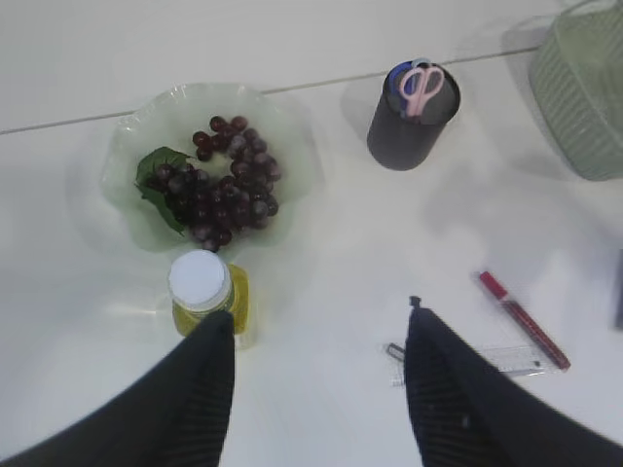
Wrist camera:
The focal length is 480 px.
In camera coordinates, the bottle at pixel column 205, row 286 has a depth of 31.8 centimeters.
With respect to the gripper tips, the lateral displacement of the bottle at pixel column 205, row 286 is 7.4 centimeters to the left.
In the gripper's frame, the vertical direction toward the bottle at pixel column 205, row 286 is down.
